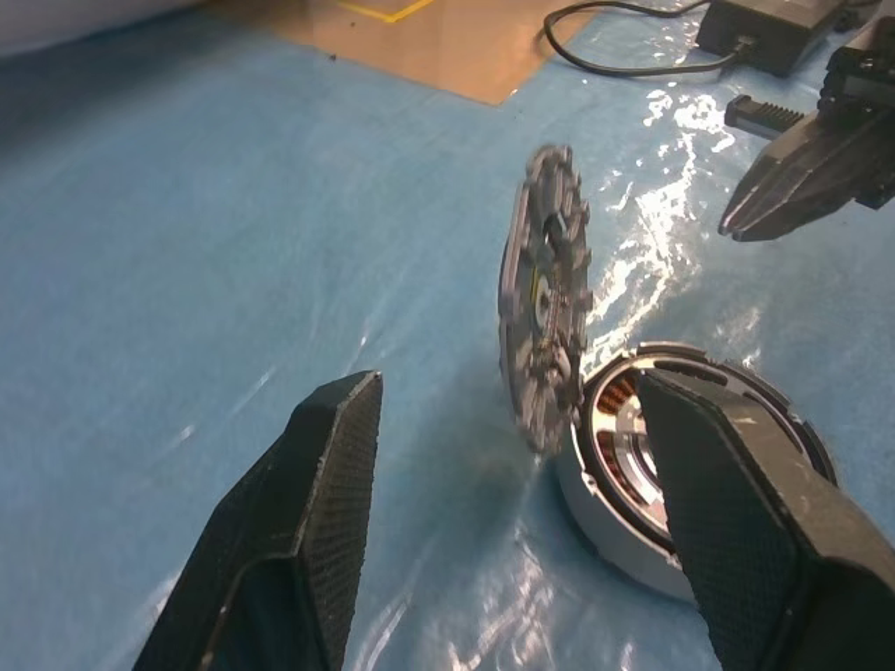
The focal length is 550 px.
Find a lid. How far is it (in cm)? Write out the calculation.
Position in the image: (541, 336)
Edges: (546, 147), (546, 453)
Size in pixels = 453 − 147 = 306 px
Actual size ≈ 8.9 cm
Depth = focal length × actual size ÷ size in pixels = 550 × 8.9 ÷ 306 = 16.0 cm
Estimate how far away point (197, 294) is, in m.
0.259
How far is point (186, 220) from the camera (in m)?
0.293
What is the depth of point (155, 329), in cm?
24.1
